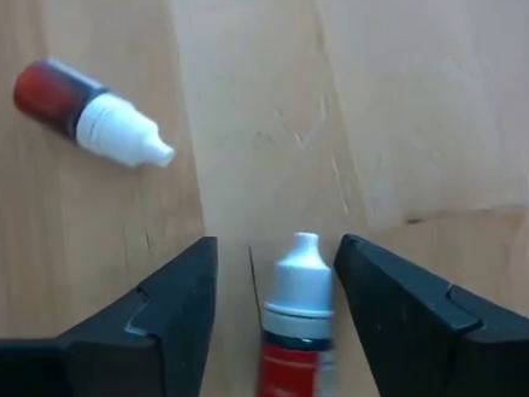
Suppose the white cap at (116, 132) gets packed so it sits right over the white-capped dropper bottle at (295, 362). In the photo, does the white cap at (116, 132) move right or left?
right

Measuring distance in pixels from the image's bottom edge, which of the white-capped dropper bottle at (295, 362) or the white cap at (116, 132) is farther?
the white cap

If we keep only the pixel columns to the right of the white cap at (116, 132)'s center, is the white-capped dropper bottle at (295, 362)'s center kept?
yes

